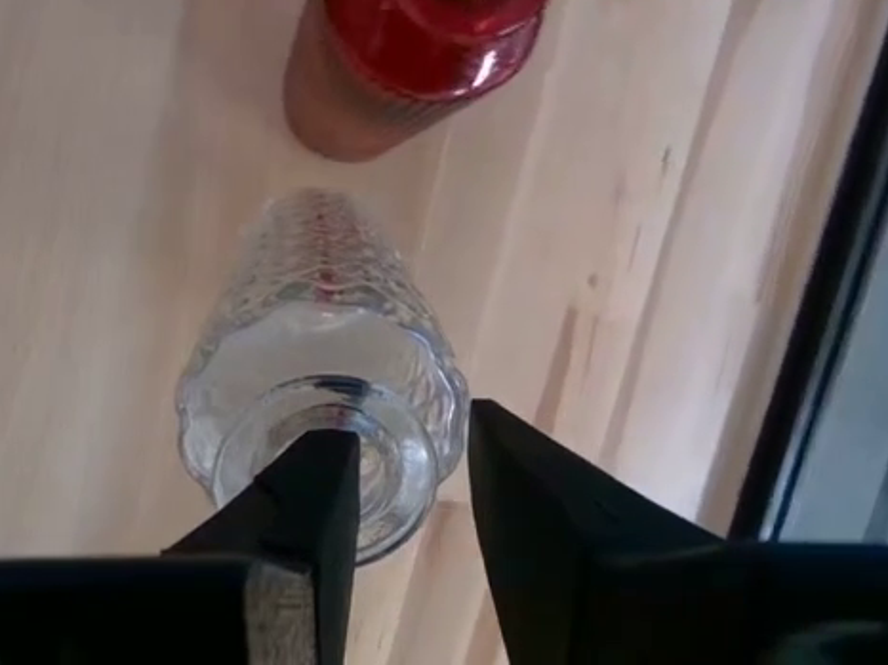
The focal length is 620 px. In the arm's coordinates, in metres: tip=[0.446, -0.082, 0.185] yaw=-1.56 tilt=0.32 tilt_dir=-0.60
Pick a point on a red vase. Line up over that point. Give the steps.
Red vase: pixel (412, 44)
Going straight down, the gripper lands at: (418, 429)
Error right in the picture ≈ 0.004 m
Error up in the picture ≈ 0.072 m
Picture right, in the arm's axes = (cos(yaw), sin(yaw)) = (cos(-1.56), sin(-1.56)) = (0.011, -1.000)
Picture up, in the arm's axes = (-sin(yaw), cos(yaw)) = (1.000, 0.011)
Move = error right × picture right + error up × picture up = 0.004 × (0.011, -1.000) + 0.072 × (1.000, 0.011) = (0.072, -0.003) m
Target = tip + move = (0.446, -0.082) + (0.072, -0.003) = (0.518, -0.085) m
Distance to move = √(0.072² + (-0.003)²) = 0.072 m
Lined up to begin with (within 0.02 m)? 0.072 ≥ 0.02, so no
